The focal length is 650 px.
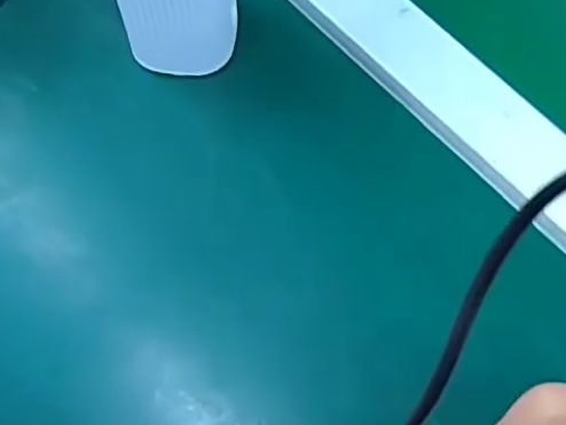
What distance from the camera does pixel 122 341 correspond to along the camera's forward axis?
1.402 ft

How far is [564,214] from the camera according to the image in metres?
0.315

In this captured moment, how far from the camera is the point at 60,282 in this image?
1.339 ft

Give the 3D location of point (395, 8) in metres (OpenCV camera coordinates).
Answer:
(0.058, -0.104, 0.365)

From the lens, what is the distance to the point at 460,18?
531mm

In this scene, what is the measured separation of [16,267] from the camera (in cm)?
39.9

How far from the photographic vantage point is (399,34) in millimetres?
358

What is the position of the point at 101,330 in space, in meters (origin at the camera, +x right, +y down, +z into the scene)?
(-0.123, 0.081, 0.423)

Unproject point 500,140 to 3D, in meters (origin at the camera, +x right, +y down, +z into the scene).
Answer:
(0.105, -0.033, 0.332)

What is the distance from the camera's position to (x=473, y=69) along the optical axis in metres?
0.349

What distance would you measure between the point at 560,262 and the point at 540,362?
0.047 metres

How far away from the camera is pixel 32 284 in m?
0.403

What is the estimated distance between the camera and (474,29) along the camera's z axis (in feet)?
1.745
